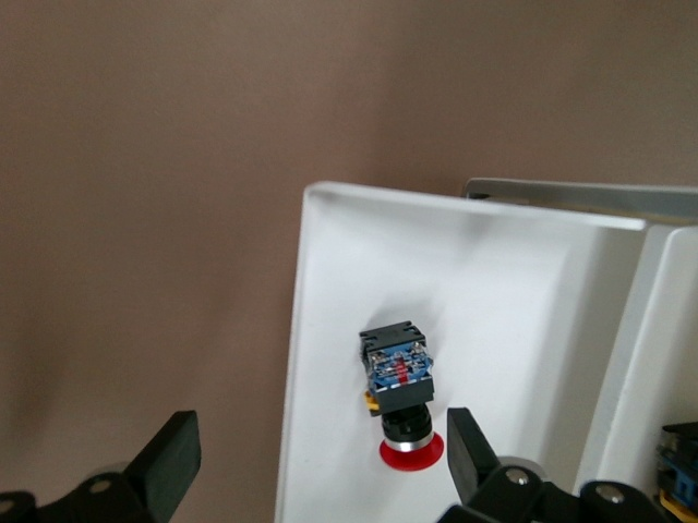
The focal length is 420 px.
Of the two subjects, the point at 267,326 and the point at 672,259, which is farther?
the point at 267,326

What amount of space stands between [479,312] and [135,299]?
0.293 metres

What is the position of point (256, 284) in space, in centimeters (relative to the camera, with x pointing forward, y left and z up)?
(38.9, 8.7, -2.0)

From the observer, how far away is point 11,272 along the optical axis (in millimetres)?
351

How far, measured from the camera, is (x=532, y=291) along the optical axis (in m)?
0.271

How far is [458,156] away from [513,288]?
168 mm

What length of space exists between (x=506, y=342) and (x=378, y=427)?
0.102m

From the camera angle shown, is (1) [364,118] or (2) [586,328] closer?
(2) [586,328]

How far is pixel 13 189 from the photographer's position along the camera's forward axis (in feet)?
1.102

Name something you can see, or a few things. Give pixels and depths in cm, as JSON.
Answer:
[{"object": "red button", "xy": [400, 381], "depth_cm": 23.8}, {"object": "open white drawer", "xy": [328, 283], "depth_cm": 24.4}]

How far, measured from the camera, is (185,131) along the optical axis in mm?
348

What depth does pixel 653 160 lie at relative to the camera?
424 mm

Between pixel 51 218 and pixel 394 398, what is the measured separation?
1.030ft

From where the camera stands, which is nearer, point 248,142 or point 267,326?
point 248,142

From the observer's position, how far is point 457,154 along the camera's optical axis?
389 millimetres

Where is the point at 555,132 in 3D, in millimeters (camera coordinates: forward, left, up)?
(399, -194, 125)

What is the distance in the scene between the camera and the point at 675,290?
0.195m

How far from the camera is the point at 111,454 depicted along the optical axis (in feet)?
1.338
